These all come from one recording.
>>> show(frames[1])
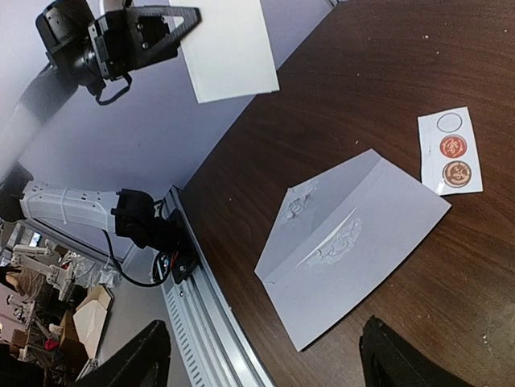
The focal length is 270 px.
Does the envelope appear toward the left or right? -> right
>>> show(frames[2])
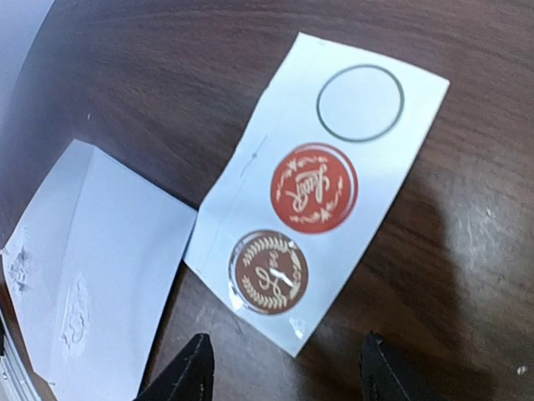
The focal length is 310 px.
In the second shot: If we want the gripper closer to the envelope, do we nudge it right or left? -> left
